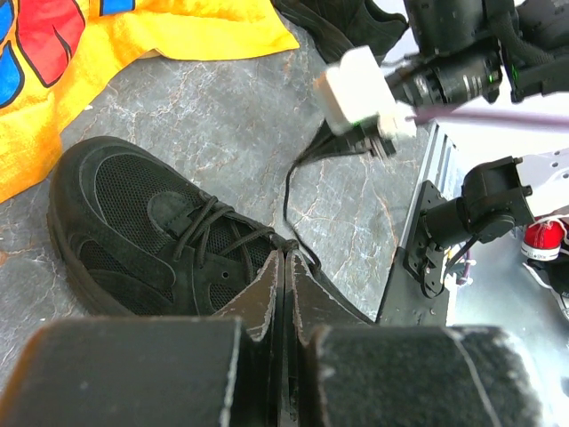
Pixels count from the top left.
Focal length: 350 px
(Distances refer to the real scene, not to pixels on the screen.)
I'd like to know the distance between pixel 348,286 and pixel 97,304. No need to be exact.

257 mm

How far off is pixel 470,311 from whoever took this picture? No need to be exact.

530 mm

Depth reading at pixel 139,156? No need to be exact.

229 mm

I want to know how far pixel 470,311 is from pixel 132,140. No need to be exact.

519 mm

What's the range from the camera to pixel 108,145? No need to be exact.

218 mm

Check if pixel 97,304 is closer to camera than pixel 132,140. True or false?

true

